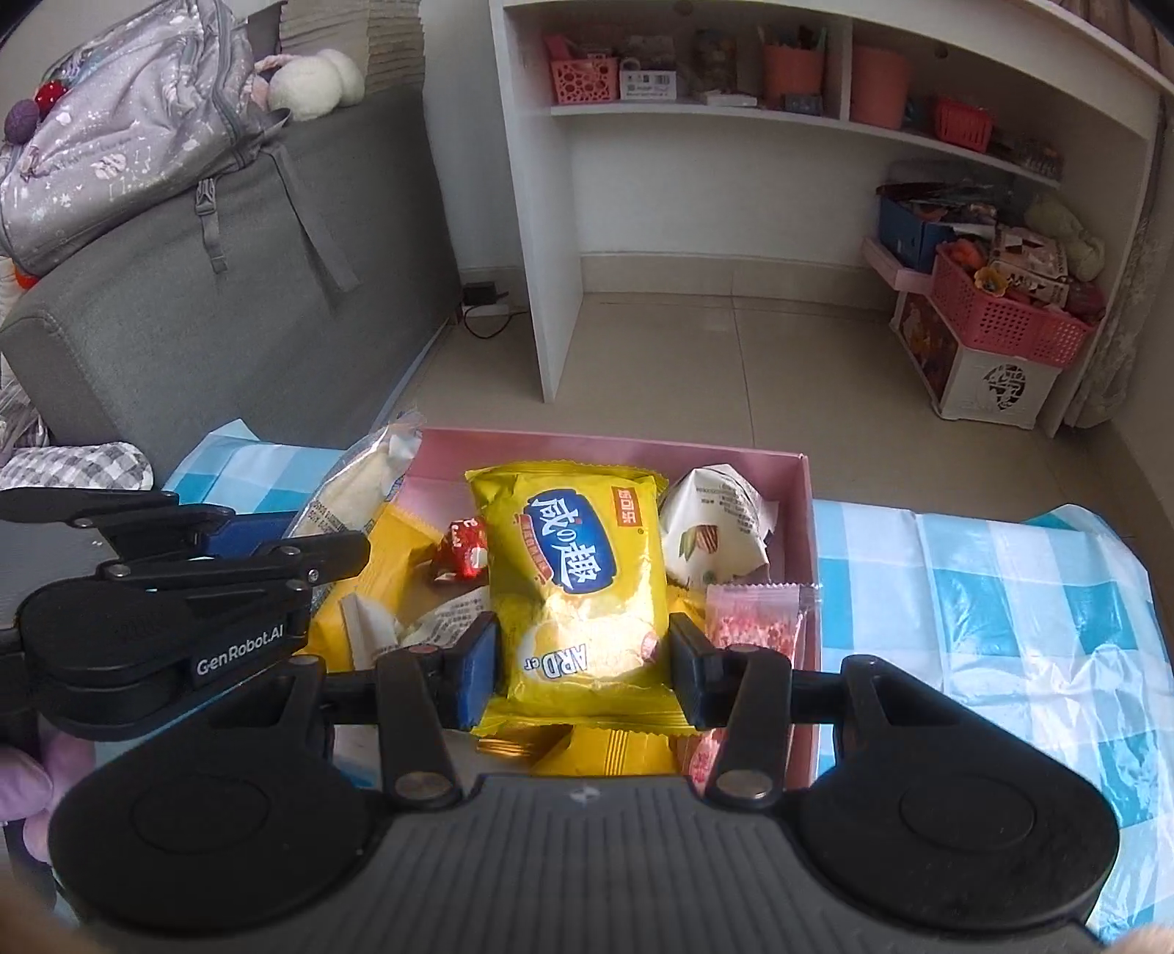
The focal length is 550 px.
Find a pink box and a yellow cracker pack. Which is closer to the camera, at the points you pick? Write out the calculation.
Pink box: at (434, 492), depth ≈ 33.9 cm
Yellow cracker pack: at (577, 564), depth ≈ 13.6 cm
Comparison: 13.6 < 33.9
Closer: yellow cracker pack
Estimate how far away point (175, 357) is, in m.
0.413
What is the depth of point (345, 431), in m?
0.734
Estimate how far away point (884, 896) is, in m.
0.035
